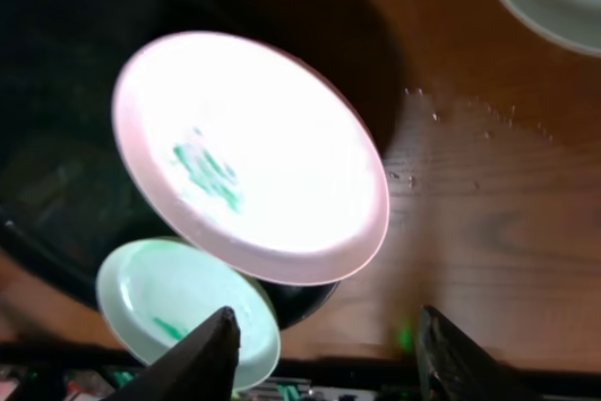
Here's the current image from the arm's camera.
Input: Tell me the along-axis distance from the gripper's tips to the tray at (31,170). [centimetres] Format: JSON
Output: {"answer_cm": 21.8}
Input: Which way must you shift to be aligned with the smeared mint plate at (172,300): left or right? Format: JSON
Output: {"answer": "left"}
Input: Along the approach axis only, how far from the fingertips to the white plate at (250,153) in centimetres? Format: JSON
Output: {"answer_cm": 16.8}
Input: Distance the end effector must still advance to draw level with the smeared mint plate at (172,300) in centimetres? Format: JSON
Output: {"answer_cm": 21.4}
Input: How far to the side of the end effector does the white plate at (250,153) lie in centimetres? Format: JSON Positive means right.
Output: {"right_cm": -4.9}
